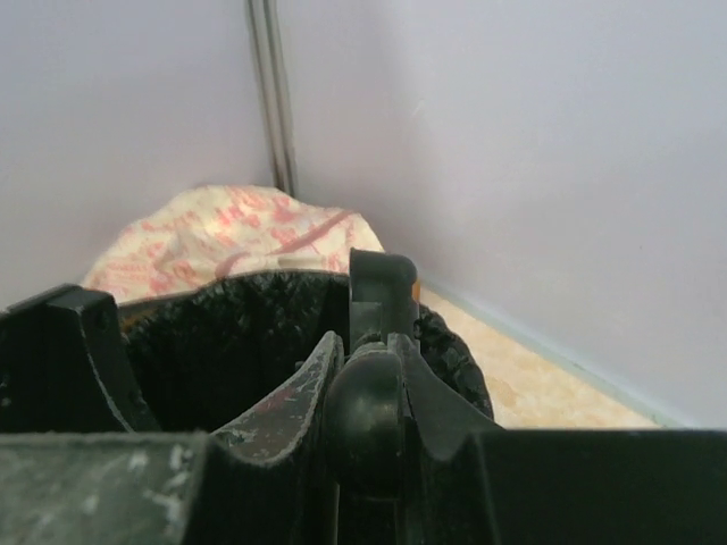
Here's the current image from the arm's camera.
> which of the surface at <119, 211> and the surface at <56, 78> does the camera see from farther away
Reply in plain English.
Between the surface at <119, 211> and the surface at <56, 78>, the greater distance from the camera belongs to the surface at <119, 211>.
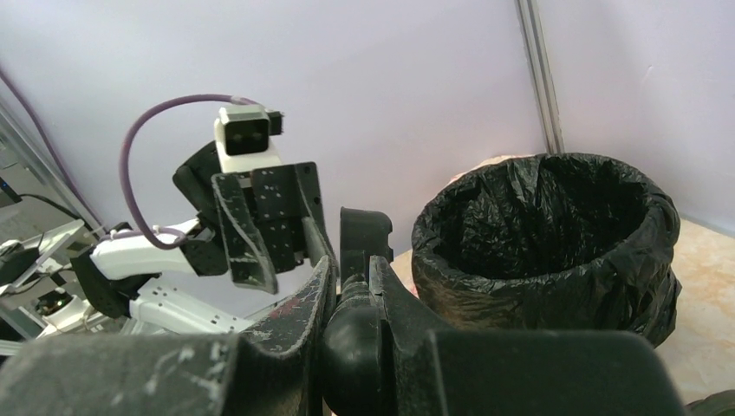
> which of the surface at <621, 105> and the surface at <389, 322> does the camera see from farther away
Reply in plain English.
Between the surface at <621, 105> and the surface at <389, 322>, the greater distance from the camera belongs to the surface at <621, 105>.
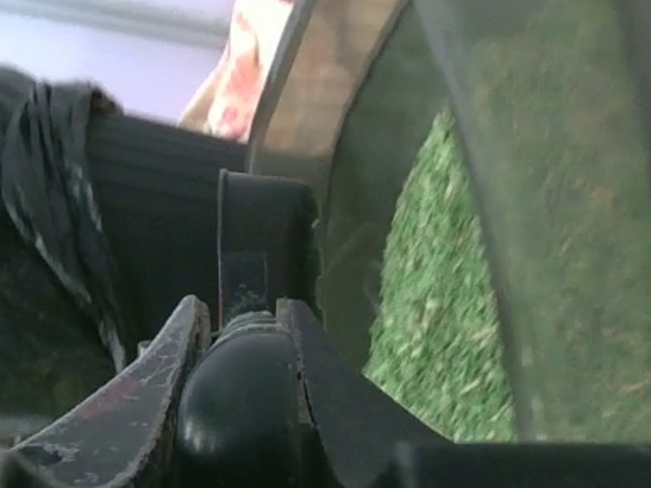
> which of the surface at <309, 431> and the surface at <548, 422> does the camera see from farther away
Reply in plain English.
Between the surface at <309, 431> and the surface at <548, 422>, the greater distance from the camera belongs to the surface at <548, 422>.
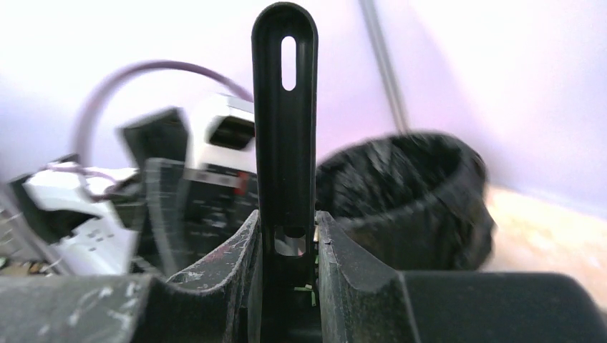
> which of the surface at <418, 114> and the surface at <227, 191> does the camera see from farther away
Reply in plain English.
Between the surface at <418, 114> and the surface at <227, 191>, the greater distance from the camera belongs to the surface at <418, 114>.
